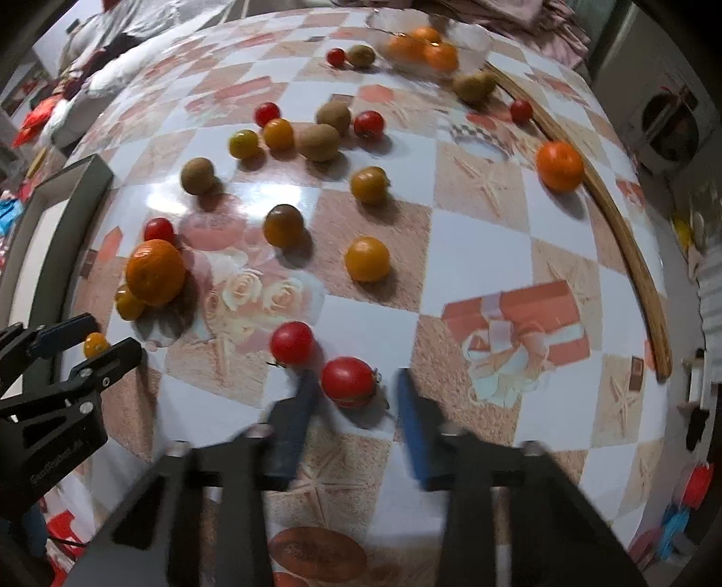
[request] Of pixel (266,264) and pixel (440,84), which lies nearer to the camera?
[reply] Pretty sure it's pixel (266,264).
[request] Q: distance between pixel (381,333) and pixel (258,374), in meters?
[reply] That's roughly 0.062 m.
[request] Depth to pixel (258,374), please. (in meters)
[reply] 0.125 m from the camera.
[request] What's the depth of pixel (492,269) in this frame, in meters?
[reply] It's roughly 0.141 m from the lens.
